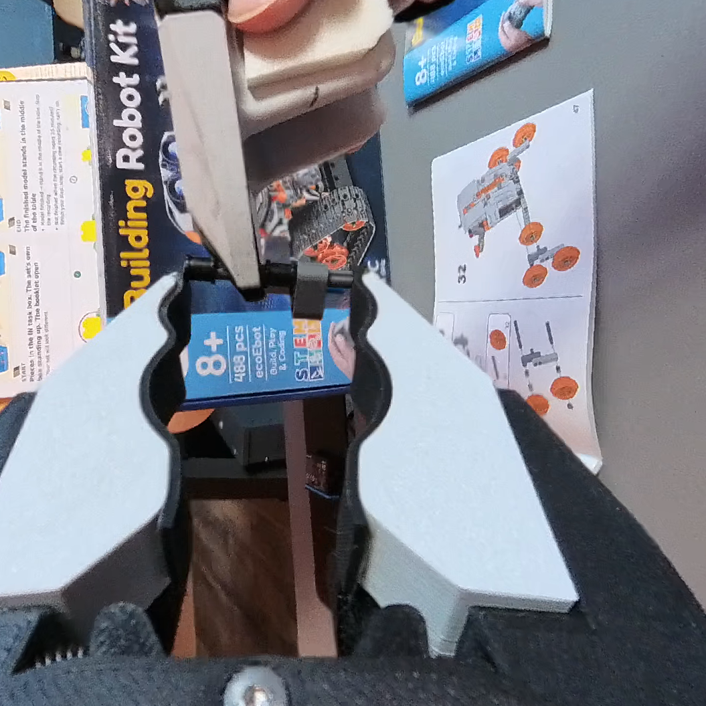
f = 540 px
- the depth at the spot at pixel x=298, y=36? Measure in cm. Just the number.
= 12.7
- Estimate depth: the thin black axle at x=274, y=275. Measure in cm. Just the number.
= 13.5
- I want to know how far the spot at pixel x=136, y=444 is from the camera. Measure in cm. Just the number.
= 7.9
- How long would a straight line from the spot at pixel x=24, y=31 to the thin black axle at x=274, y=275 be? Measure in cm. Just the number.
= 468.6
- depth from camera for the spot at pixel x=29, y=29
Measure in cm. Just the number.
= 345.1
